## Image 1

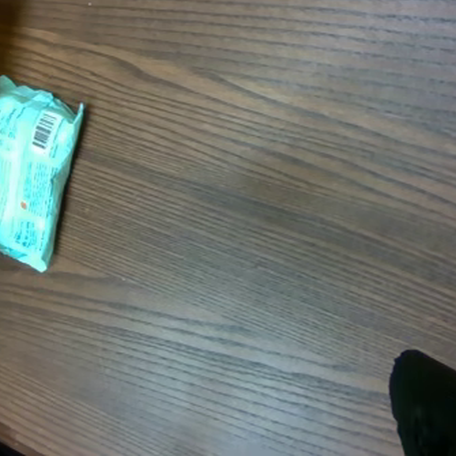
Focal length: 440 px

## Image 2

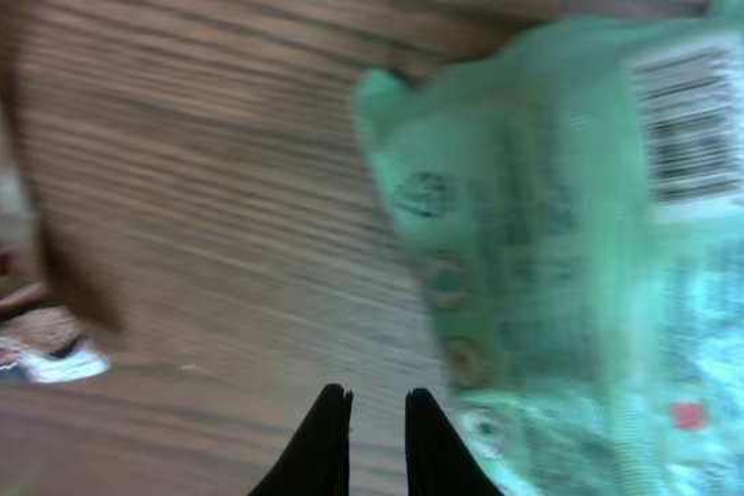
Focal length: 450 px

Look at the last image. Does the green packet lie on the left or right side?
right
